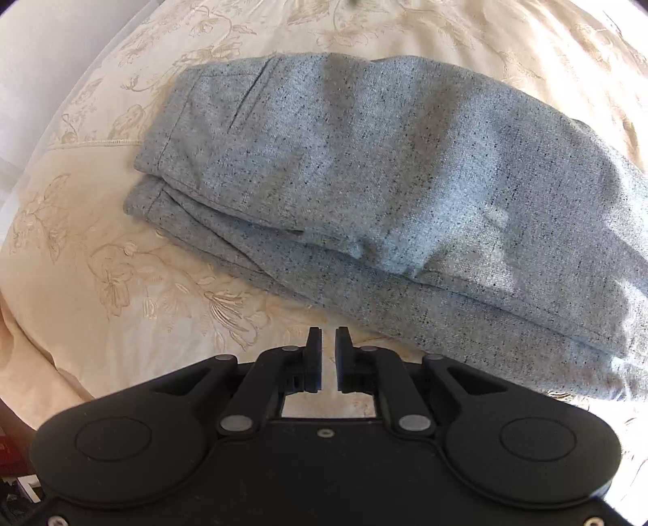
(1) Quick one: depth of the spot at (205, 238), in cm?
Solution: It's 22.4 cm away.
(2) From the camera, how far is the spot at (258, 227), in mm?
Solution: I'd estimate 210 mm.
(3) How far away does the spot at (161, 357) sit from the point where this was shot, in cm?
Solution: 21.4 cm, roughly.
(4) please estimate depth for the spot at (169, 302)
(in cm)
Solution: The depth is 22.3 cm.
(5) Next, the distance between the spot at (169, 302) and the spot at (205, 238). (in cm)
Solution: They're about 6.2 cm apart.
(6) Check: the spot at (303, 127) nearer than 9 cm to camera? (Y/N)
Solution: N.
